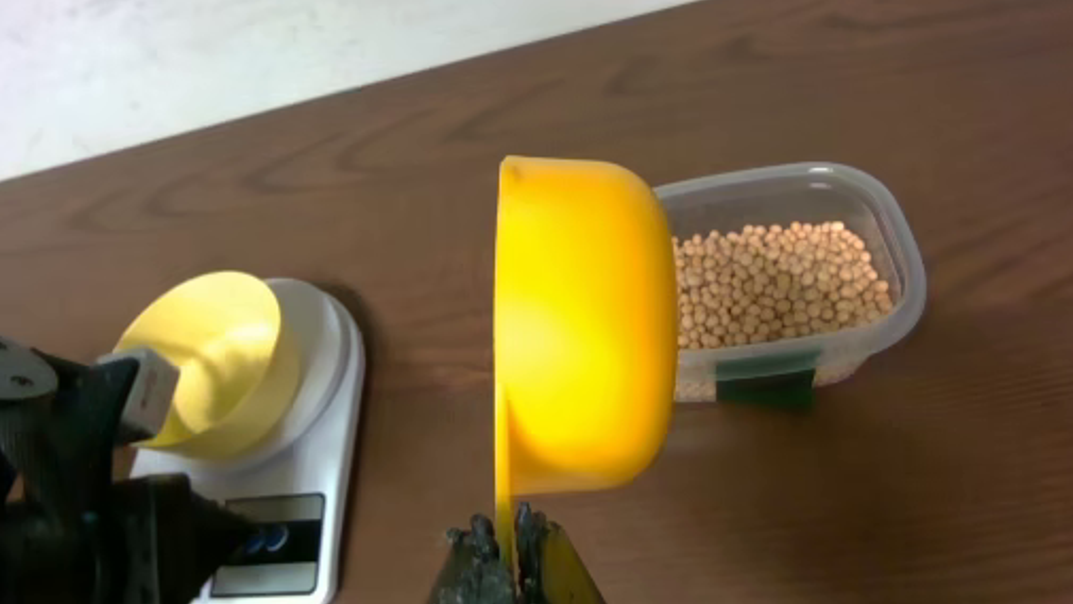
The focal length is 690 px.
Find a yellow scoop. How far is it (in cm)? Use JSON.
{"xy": [585, 279], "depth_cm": 9.9}
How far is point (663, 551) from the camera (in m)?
0.343
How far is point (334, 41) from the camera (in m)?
0.621
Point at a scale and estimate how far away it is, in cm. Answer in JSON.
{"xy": [281, 485], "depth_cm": 40.3}
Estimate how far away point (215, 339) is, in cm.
43.8
